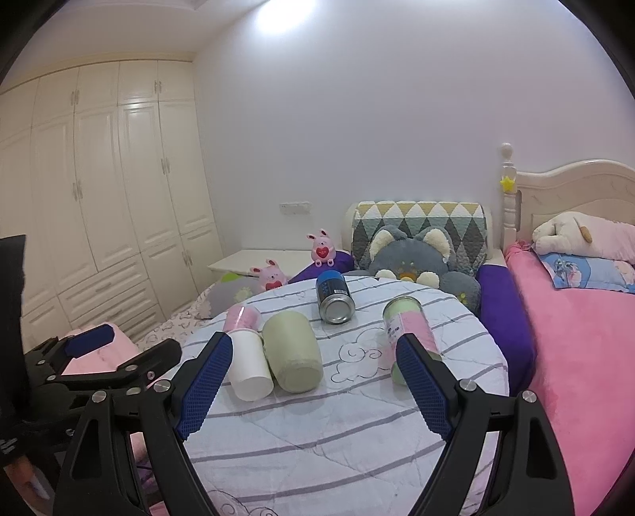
[request] narrower than 10 centimeters, the blue can at pixel (336, 303)? Answer yes or no.
[reply] Yes
[request] I need the width of the green cup at pixel (292, 350).
[reply] Around 7.0 centimeters
[request] Is the striped quilt at pixel (349, 447) farther from the camera than the blue can at pixel (336, 303), or is it the other way around?
[reply] The blue can
